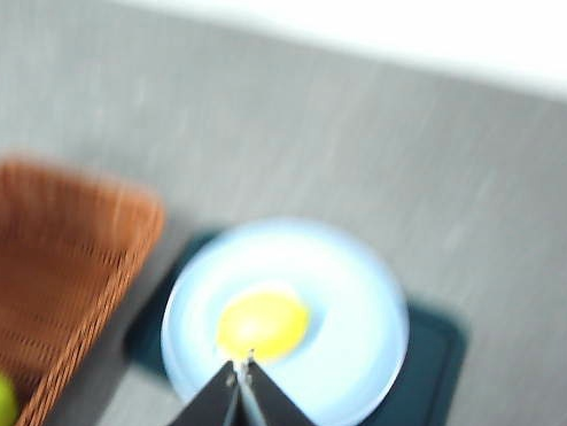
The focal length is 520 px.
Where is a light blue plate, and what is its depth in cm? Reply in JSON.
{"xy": [341, 370], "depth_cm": 42.3}
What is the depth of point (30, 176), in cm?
49.6
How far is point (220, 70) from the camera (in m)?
0.682
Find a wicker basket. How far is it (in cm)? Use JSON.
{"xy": [13, 284], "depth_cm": 48.5}
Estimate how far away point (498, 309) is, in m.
0.463
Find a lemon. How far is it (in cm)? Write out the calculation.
Location: (265, 322)
Endpoints: (218, 326), (308, 326)
Apparent size = 308 − 218 = 90 px
True size ≈ 7.0 cm
Distance from the camera = focal length × true size / apparent size = 520 × 7.0 / 90 = 40.4 cm
